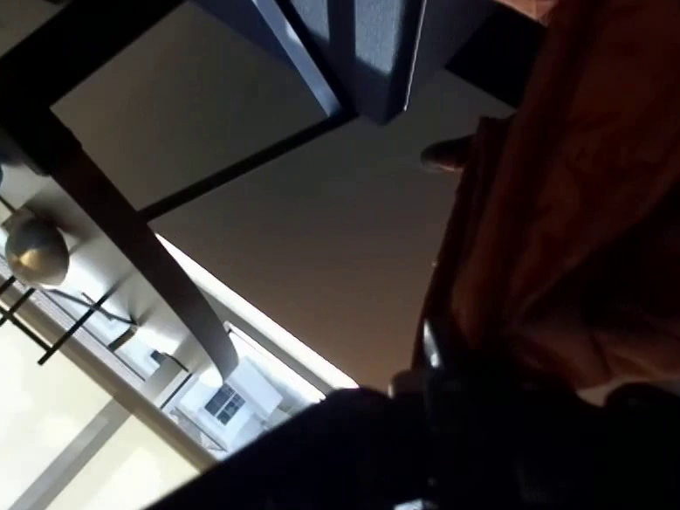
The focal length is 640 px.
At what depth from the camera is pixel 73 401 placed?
136.1 centimetres

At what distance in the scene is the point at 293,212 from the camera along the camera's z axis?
1175mm

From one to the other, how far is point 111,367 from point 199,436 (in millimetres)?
238

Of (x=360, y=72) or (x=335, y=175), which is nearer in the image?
(x=360, y=72)

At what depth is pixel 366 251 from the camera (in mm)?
1116

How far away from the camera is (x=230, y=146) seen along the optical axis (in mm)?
1234

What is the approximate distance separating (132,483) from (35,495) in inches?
7.40

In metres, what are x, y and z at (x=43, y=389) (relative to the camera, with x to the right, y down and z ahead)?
(-0.632, 0.288, 1.364)

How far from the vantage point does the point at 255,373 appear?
1.374 metres

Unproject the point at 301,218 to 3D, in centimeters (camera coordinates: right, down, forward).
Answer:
(-7.0, -6.5, 116.7)

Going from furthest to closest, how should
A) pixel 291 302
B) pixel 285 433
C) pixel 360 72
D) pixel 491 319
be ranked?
1. pixel 291 302
2. pixel 360 72
3. pixel 491 319
4. pixel 285 433

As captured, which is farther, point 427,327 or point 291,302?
point 291,302

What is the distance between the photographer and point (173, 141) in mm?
1267

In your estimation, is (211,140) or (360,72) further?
(211,140)

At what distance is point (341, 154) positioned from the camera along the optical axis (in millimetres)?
1174

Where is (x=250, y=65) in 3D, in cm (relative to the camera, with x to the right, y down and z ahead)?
(-17.6, -37.6, 128.6)

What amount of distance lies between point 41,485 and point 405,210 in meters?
0.915

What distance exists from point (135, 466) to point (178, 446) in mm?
101

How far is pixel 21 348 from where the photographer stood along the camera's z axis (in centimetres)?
138.4

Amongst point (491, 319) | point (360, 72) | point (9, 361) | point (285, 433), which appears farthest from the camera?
point (9, 361)

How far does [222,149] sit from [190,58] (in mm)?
234

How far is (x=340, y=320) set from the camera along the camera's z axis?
109.8cm

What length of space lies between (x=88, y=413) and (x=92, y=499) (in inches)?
6.86
